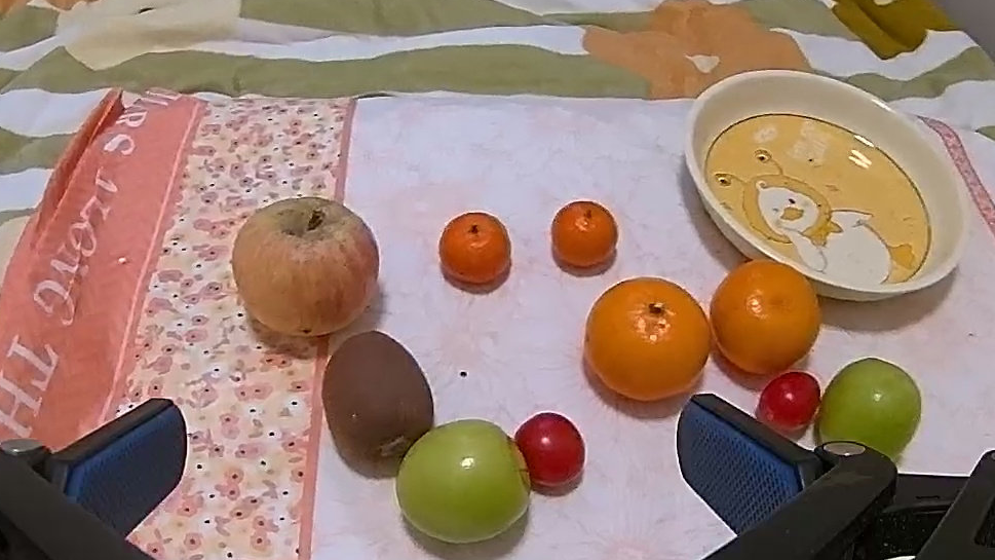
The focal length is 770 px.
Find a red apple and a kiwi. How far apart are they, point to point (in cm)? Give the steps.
Red apple: pixel (304, 265), depth ≈ 34.9 cm
Kiwi: pixel (379, 404), depth ≈ 32.8 cm
Offset across the image ≈ 6.9 cm
Depth offset = 34.9 − 32.8 = 2.1 cm
Total distance = √(offset across the image² + depth offset²) = √(6.9² + 2.1²) = 7.2 cm
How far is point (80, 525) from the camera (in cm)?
7.7
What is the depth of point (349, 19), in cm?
90.3
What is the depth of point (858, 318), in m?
0.389
